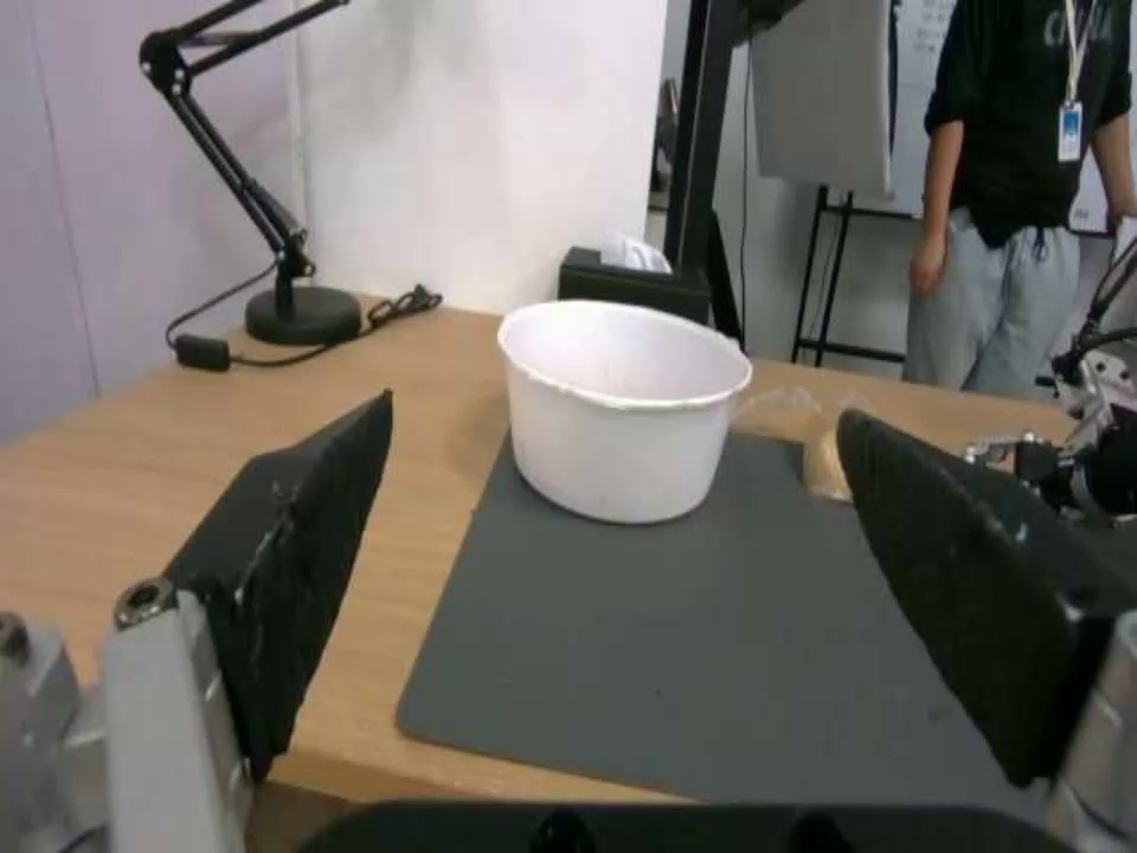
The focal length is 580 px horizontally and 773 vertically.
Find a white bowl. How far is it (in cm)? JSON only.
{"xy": [657, 369], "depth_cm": 60.7}
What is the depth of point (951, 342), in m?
1.76
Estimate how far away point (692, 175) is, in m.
0.94
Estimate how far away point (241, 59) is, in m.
0.83
